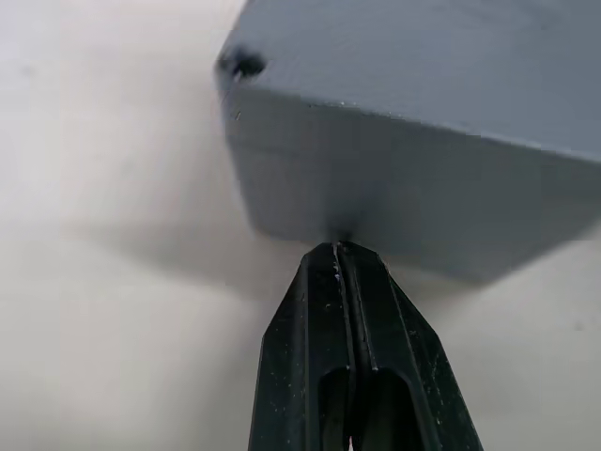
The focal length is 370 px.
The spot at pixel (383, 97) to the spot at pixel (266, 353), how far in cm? 4.7
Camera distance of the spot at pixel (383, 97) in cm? 6.2
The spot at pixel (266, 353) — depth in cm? 6.1
